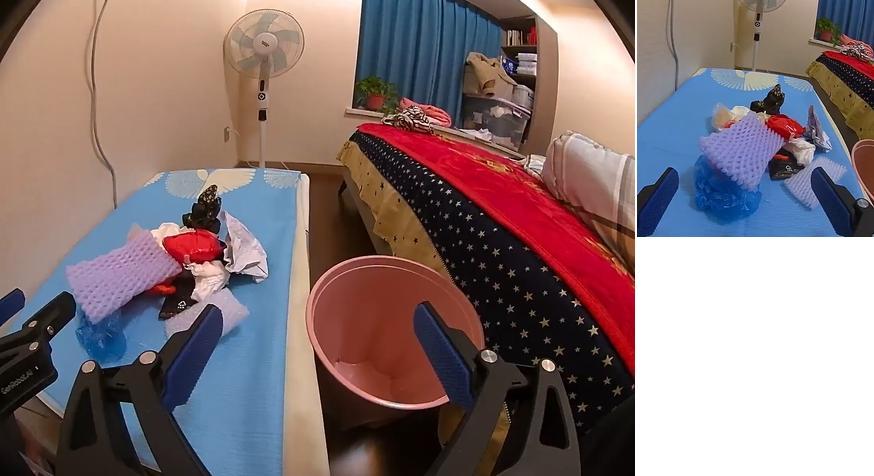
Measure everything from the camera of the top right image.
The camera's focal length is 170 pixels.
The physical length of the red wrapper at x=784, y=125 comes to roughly 6.5 centimeters.
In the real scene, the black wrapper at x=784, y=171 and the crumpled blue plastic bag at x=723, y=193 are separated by 11.6 centimeters, point to point.
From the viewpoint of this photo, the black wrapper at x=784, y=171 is 25.9 centimeters away.
